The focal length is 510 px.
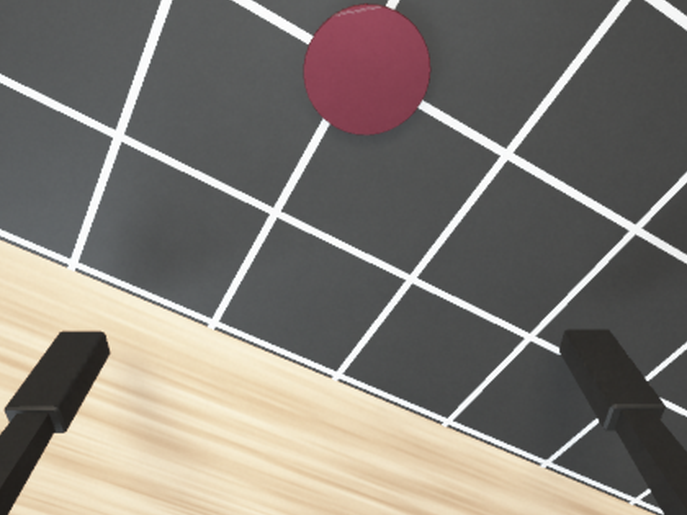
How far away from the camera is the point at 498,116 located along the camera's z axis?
106mm

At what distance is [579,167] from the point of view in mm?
112

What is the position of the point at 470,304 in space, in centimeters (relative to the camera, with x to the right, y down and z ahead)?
(3.2, 1.2, 13.2)

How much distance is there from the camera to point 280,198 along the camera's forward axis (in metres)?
0.116

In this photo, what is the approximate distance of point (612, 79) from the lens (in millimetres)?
102

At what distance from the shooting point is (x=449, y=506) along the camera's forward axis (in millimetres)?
177

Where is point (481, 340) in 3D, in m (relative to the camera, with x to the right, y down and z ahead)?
(0.037, 0.022, 0.138)

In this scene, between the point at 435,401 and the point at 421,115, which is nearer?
the point at 421,115

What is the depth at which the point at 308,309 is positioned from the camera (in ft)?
0.437

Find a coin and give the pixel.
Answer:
(367,69)

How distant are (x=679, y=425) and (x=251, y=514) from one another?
0.456ft

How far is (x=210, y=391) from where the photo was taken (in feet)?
0.491

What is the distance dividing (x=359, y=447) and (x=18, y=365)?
10.2 cm

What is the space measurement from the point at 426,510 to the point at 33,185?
156 mm

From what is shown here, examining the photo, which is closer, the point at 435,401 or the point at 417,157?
the point at 417,157

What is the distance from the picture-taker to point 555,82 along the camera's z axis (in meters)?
0.102

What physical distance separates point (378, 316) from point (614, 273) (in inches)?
2.30
